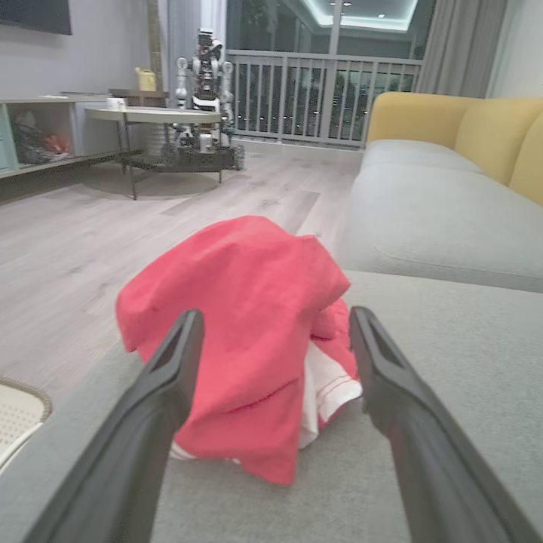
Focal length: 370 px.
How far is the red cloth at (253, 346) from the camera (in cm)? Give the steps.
Actual span ≈ 15.6 cm
Edges: (194, 234), (299, 432)
Apparent span = √((299 - 194)² + (432 - 234)²) = 224 px
Distance = focal length × actual span / apparent span = 370 × 15.6 / 224 = 25.8 cm
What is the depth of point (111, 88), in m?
2.772
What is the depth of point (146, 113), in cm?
199.0
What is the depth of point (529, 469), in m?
0.240
